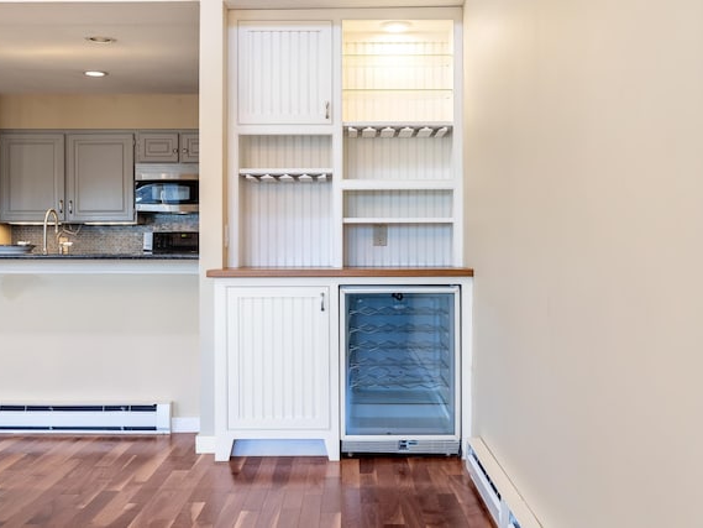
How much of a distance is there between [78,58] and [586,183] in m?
4.12

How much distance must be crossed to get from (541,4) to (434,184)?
1.45 metres

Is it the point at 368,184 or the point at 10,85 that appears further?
the point at 10,85

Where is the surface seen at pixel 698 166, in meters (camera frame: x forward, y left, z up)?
(1.01, -0.56, 0.16)

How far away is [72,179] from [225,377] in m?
3.43

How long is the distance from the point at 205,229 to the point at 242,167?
46 centimetres

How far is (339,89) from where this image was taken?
3222mm

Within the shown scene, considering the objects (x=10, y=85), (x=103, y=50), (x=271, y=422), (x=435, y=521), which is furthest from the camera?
(x=10, y=85)

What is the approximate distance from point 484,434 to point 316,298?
979mm

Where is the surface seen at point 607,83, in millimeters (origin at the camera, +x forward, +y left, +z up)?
(1365, -560, 395)

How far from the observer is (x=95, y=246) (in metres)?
5.81

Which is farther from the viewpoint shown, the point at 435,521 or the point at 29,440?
the point at 29,440

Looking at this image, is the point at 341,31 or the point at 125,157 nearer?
the point at 341,31

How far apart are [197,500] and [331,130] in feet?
6.18

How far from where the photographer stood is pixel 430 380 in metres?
3.14

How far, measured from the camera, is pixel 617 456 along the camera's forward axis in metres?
1.32

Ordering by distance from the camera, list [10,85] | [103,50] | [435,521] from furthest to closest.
[10,85] > [103,50] > [435,521]

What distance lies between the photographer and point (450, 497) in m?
2.50

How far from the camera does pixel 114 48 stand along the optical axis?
4196 mm

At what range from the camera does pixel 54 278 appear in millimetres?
3356

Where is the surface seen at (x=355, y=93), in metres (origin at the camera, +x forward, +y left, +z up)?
(3.46, -0.02, 0.95)

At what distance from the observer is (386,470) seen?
282cm

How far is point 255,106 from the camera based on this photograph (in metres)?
3.23
